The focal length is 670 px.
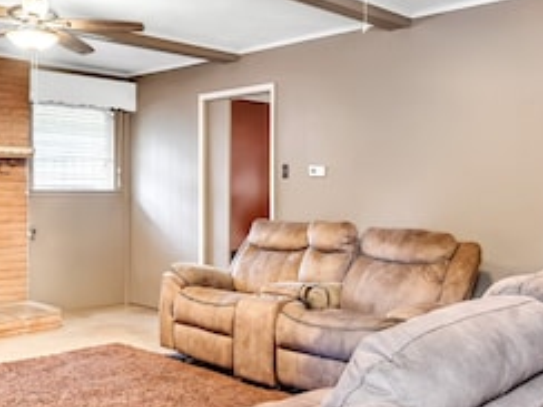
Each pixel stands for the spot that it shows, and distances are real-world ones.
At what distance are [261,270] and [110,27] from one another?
2.09 m

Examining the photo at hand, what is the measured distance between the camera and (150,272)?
22.3 ft

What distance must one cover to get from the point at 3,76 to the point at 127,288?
100.0 inches

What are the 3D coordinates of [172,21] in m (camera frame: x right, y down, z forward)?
(-0.77, -1.38, 4.95)

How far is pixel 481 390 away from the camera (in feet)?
4.44

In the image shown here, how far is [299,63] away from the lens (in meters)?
5.61

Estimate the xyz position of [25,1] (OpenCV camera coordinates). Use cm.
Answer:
(-154, -126, 399)

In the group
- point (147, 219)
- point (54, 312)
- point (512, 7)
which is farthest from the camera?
point (147, 219)

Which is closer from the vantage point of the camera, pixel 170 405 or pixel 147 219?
pixel 170 405

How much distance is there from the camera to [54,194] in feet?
20.9

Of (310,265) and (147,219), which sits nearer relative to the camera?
(310,265)

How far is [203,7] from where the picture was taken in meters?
4.60

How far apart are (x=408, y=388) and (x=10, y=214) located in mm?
5367

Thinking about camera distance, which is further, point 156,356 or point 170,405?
point 156,356

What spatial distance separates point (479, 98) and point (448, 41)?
1.57 feet

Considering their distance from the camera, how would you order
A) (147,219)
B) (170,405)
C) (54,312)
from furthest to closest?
(147,219)
(54,312)
(170,405)

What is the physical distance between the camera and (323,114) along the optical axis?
543 cm

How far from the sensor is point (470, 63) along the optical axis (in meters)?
4.62

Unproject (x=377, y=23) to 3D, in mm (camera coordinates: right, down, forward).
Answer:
(725, -1279, 4767)

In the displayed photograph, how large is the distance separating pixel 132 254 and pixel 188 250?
839 mm

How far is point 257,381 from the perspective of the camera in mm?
4101

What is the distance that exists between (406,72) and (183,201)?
8.56 feet

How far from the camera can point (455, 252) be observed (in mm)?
4313
